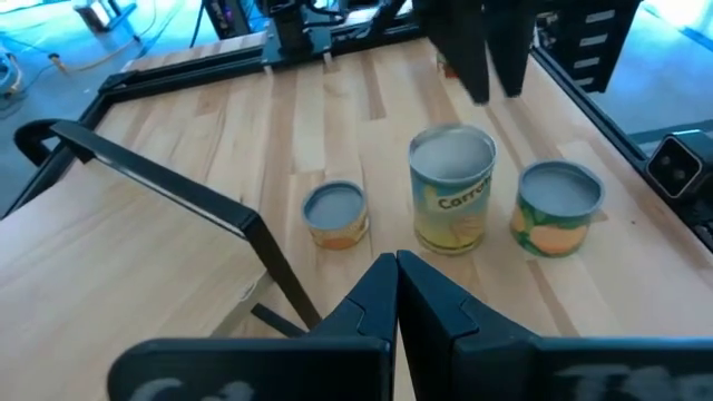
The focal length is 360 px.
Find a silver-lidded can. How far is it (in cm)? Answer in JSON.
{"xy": [451, 149], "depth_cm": 28.5}
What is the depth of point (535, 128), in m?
0.425
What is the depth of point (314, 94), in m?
0.560
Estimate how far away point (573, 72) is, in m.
0.691
